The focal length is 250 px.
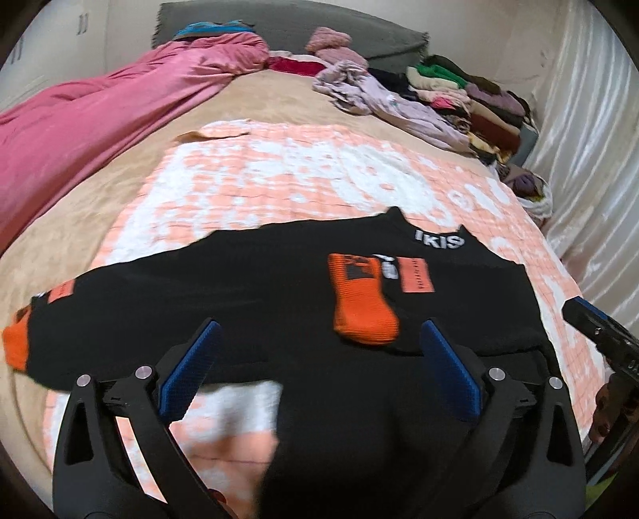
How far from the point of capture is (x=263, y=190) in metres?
0.328

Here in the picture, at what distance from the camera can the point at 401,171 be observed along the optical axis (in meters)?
0.468

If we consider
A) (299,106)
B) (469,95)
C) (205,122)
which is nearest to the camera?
(205,122)

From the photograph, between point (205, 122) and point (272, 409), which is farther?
point (205, 122)

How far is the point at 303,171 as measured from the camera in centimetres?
38.6

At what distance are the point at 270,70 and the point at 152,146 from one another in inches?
49.57

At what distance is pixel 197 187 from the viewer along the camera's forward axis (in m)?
0.307

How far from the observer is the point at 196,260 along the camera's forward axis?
0.699ft

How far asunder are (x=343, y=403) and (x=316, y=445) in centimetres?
3.9

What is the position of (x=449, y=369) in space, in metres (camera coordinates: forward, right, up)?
(0.078, 0.050, -0.044)

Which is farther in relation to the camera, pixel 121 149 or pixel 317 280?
pixel 121 149

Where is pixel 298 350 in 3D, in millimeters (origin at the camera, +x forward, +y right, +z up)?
(176, -15, -73)

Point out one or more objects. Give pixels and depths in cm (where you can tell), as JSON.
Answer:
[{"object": "curtain", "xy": [591, 140]}, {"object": "orange cuff", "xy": [16, 343]}, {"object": "pink duvet", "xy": [80, 120]}, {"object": "peach-and-white blanket", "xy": [280, 180], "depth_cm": 35.3}, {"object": "black sweater", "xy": [248, 296], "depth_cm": 19.9}]

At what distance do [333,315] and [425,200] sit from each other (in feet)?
1.037

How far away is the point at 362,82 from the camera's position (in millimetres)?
789

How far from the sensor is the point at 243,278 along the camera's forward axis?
209 mm

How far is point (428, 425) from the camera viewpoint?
0.153 m

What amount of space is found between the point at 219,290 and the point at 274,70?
1.544 m
